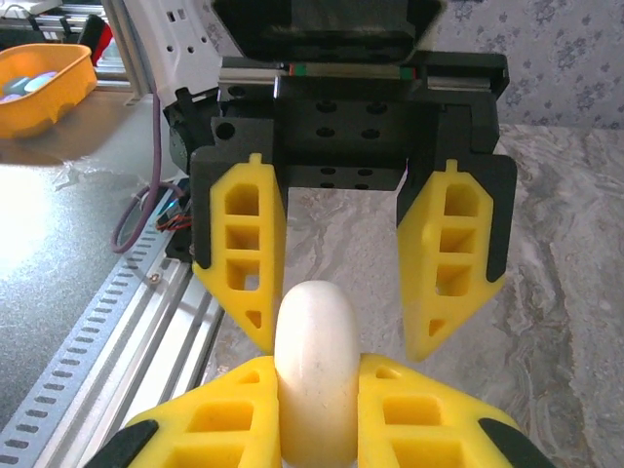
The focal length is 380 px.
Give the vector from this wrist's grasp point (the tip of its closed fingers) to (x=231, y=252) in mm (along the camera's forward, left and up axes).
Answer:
(34, 29, 29)

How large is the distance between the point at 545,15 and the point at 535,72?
0.275ft

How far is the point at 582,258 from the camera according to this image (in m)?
0.41

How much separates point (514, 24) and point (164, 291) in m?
0.61

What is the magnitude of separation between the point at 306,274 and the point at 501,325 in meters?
0.19

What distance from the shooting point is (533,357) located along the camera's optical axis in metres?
0.33

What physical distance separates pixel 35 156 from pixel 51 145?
31 mm

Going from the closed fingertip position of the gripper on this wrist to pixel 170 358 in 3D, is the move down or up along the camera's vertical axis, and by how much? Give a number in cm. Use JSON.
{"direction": "down", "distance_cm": 7.4}

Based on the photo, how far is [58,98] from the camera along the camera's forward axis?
63.6cm

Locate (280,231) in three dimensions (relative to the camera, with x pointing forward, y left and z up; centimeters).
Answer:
(13.9, 1.2, 0.1)

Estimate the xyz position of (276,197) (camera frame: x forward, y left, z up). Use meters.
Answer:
(0.134, 0.013, 0.013)

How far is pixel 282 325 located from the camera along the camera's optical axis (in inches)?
3.30

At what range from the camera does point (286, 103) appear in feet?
0.44

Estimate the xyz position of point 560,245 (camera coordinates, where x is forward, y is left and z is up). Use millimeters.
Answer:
(420, -274, -13)

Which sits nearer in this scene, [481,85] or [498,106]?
[481,85]

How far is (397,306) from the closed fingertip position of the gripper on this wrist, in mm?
286

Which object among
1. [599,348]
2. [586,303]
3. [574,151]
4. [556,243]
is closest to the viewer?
[599,348]

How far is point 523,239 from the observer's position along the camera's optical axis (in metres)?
0.43

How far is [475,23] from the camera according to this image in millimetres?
568

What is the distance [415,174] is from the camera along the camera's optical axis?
0.479 ft

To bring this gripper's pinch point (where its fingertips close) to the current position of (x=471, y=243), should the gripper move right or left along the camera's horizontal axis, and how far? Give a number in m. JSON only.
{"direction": "right", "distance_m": 0.052}

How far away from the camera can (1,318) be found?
369 millimetres

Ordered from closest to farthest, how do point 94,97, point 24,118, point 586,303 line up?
1. point 586,303
2. point 24,118
3. point 94,97

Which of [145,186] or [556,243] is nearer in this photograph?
[556,243]

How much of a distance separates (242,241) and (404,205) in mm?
67

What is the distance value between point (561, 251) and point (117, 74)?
0.84 metres
